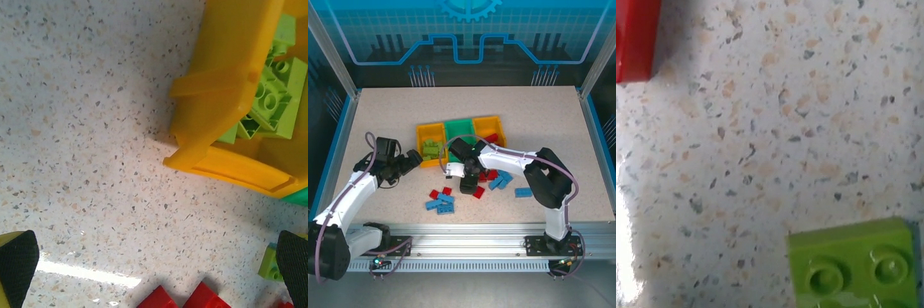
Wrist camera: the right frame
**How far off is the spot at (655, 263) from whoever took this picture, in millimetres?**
~108 mm

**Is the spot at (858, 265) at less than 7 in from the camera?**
yes

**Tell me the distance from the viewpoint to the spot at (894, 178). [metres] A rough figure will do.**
~0.10 m

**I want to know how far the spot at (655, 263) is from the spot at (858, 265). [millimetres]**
~55 mm

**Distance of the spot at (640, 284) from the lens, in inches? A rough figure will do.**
~4 in

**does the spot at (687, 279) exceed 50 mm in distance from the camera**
yes

